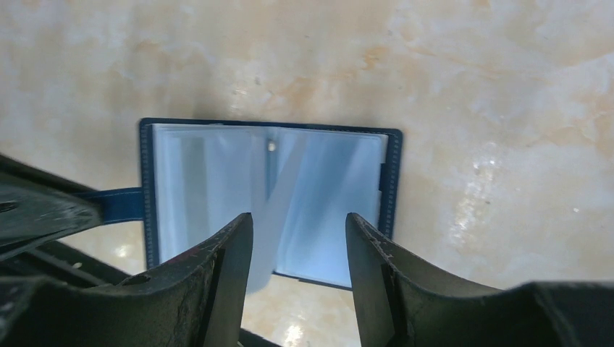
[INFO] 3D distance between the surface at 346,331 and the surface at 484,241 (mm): 108
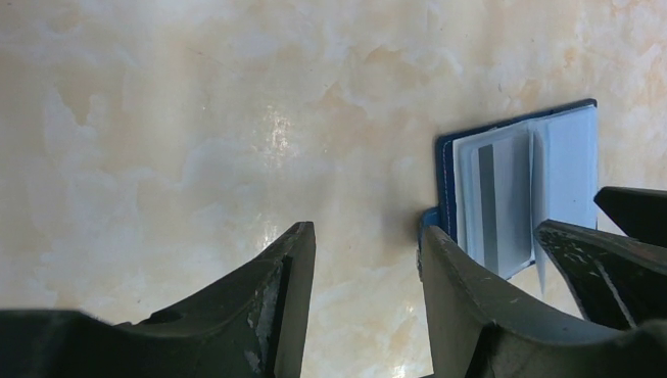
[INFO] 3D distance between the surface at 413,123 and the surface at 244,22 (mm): 97
